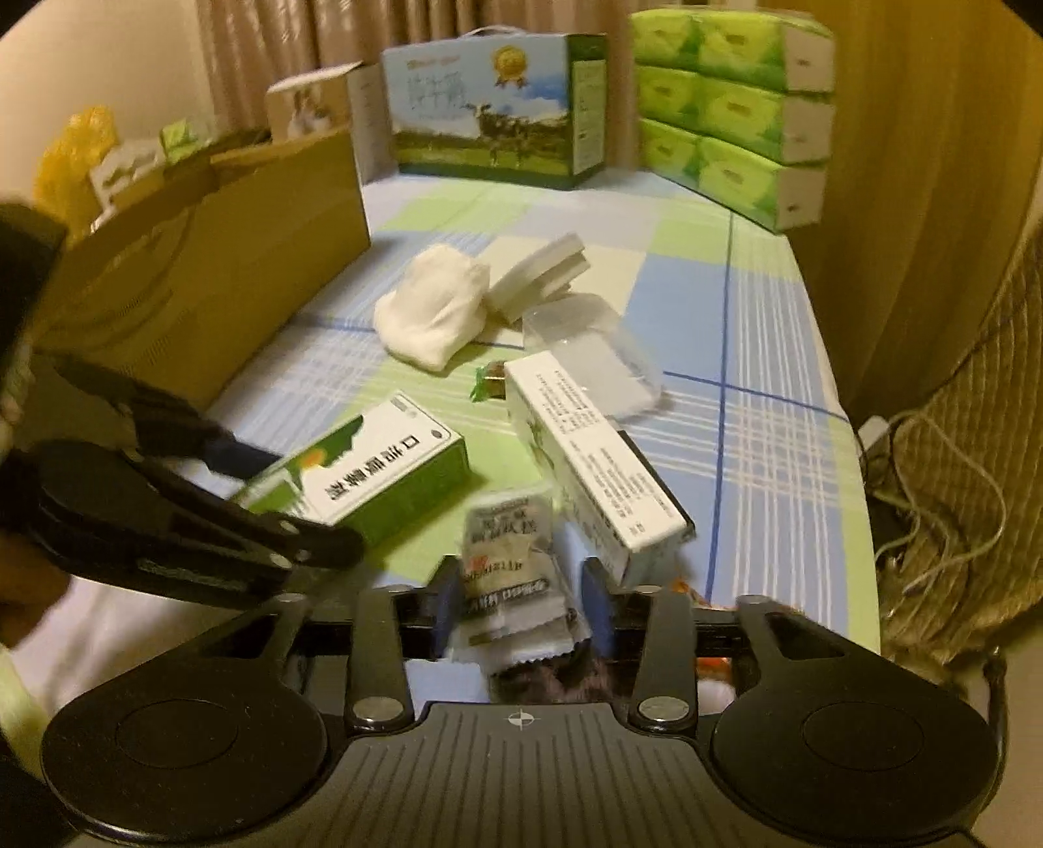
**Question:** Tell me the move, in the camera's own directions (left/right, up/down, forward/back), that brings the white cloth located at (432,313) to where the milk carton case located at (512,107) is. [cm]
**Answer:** 5.0 cm to the right, then 31.6 cm up, then 16.5 cm forward

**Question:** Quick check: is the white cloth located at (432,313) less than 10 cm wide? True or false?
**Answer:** true

